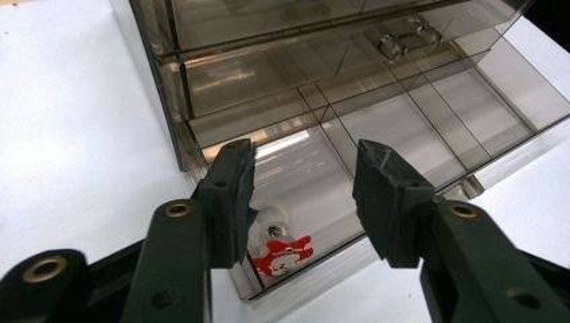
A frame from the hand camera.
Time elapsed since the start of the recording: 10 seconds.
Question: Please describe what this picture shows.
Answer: A black two-fingered gripper is positioned over an open, transparent plastic drawer unit that holds a small red-and-white item.

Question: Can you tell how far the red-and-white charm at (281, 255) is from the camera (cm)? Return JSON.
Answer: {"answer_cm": 10.7}

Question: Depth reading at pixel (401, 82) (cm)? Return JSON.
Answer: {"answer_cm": 19.2}

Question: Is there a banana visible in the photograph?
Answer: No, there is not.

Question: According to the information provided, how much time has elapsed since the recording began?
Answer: The elapsed time is 10 seconds.

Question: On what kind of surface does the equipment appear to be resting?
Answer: A plain white surface.

